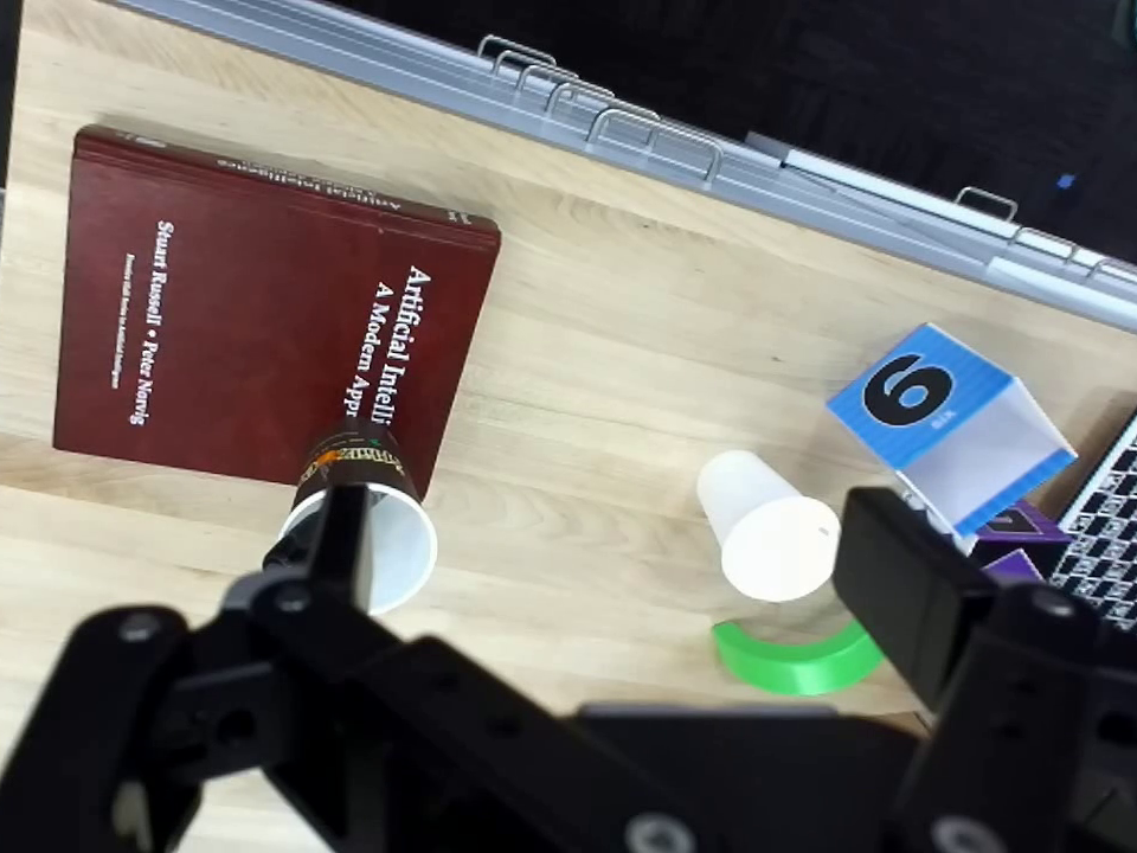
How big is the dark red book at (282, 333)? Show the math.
Physical size ≈ 23.8 cm
Edges: (64, 284), (459, 374)
Size in the image = sqrt((459 - 64)^2 + (374 - 284)^2) = 405 px
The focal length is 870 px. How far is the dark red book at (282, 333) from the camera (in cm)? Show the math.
Distance from the camera = focal length * physical size / size in the image = 870 * 23.8 / 405 = 51.1 cm
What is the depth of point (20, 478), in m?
0.596
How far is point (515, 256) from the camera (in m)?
0.559
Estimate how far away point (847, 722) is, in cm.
9.6
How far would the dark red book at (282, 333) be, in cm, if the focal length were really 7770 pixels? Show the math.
Distance from the camera = focal length * physical size / size in the image = 7770 * 23.8 / 405 = 456.6 cm
